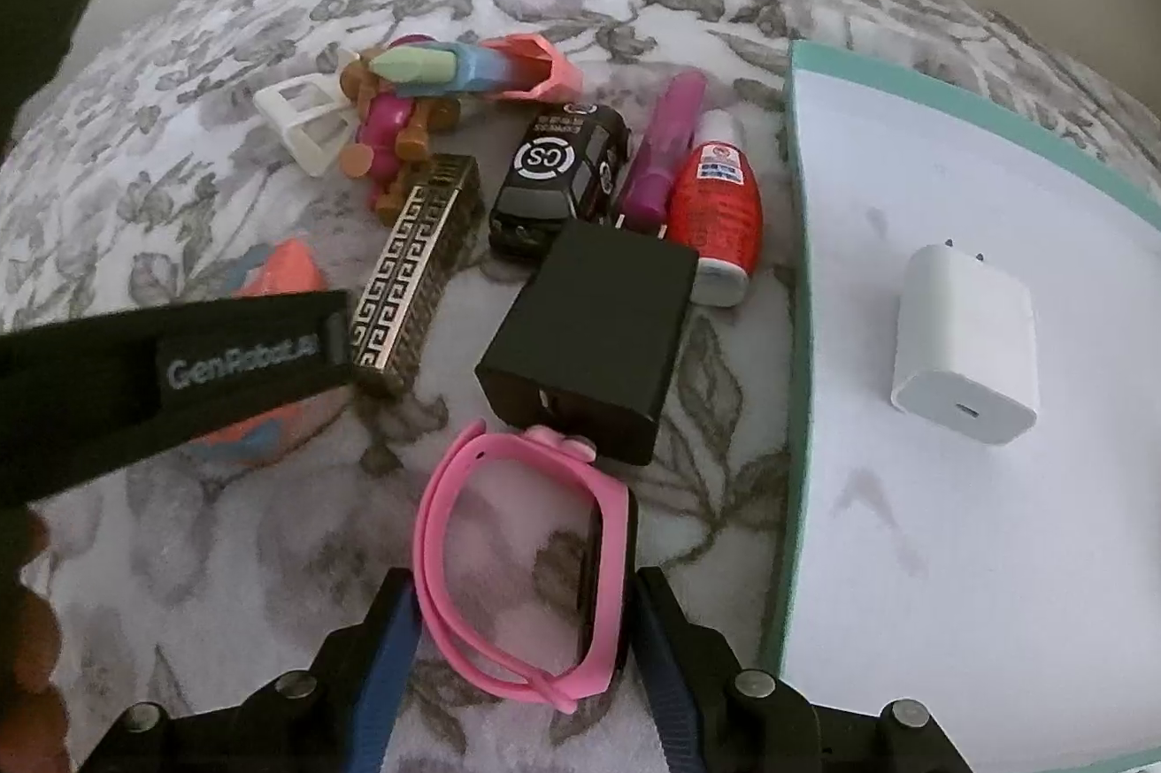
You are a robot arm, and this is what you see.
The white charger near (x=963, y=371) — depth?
About 9.7 cm.

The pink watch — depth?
About 12.6 cm.

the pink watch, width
That'd be about 4.7 cm.

